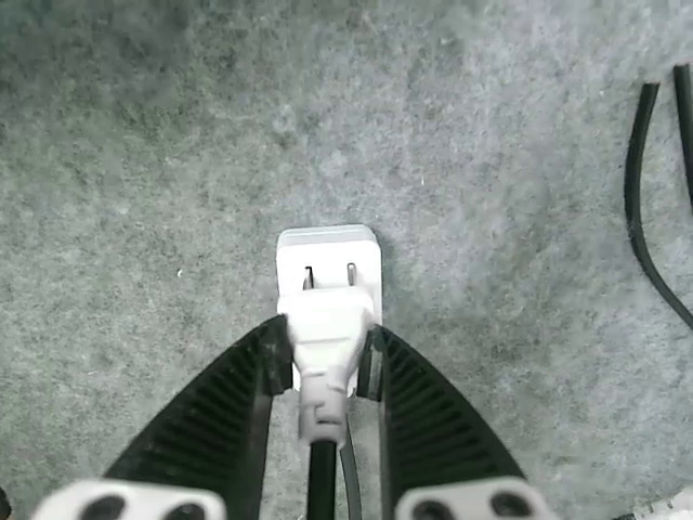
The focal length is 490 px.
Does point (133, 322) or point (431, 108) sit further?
point (133, 322)

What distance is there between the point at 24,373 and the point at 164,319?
5.5 cm

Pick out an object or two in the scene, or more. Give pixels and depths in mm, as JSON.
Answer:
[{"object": "grey bench", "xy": [130, 164], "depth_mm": 143}, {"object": "white outlet socket", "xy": [328, 248], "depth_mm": 135}]

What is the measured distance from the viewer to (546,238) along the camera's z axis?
0.158 m

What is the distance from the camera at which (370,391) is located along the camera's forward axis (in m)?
0.116

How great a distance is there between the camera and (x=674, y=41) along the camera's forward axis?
137mm

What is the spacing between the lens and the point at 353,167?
146 millimetres

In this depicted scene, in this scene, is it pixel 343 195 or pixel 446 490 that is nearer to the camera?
pixel 446 490

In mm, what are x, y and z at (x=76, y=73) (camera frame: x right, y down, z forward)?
(-76, -51, 132)

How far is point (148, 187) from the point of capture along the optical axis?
0.478ft

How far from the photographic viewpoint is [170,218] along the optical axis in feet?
0.491

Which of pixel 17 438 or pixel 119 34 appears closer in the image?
pixel 119 34

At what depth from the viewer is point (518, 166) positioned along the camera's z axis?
148 millimetres

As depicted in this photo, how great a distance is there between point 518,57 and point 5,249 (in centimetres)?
16.3

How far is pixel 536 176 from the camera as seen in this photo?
5.90 inches

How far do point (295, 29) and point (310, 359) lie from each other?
0.086m

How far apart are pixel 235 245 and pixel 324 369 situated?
5.8 centimetres

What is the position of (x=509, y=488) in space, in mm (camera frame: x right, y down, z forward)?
(24, 35, 76)
